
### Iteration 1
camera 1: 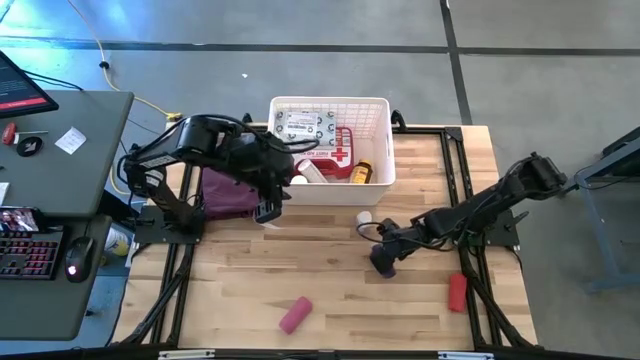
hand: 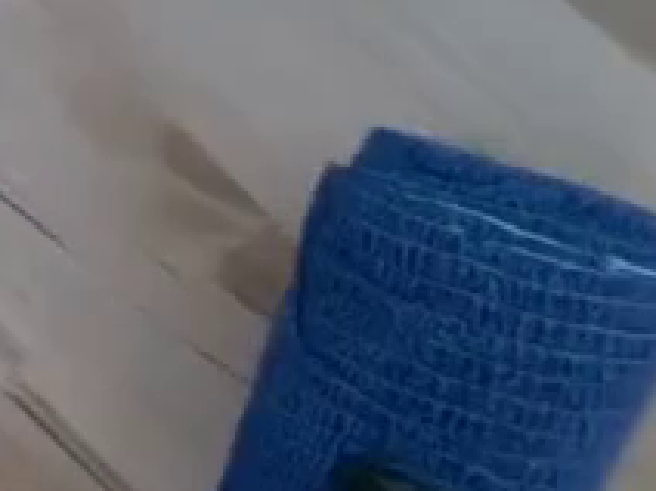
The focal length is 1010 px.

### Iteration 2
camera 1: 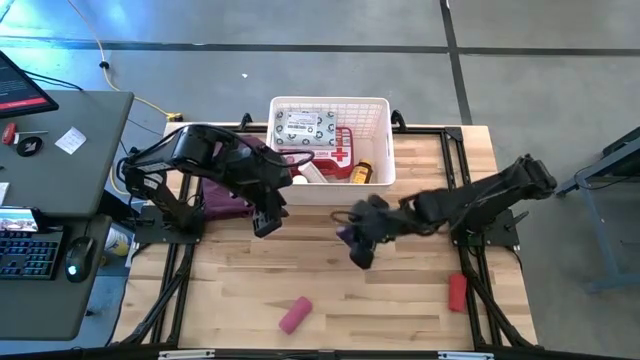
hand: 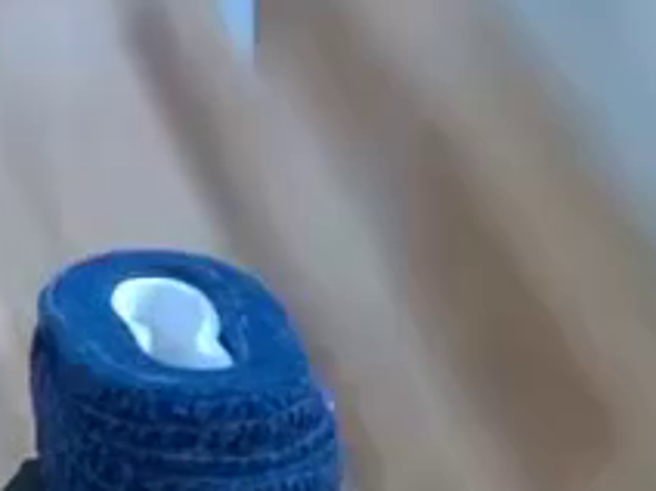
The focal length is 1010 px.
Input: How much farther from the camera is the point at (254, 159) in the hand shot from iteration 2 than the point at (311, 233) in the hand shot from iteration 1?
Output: 10.1 inches
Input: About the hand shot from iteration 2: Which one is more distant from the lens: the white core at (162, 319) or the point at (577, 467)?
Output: The point at (577, 467)
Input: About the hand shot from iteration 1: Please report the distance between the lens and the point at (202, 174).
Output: 5.6 inches
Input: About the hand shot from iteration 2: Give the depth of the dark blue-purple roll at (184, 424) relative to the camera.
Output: 3.0 inches
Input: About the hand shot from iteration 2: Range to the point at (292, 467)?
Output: 3.2 inches
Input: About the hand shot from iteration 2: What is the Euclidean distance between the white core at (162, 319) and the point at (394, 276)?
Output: 10.5 inches
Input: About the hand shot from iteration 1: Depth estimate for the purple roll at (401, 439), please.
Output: 4.4 inches
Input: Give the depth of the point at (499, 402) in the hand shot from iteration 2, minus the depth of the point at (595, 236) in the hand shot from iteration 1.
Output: 8.8 inches
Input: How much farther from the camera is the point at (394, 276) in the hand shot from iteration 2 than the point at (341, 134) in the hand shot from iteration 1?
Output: 8.5 inches
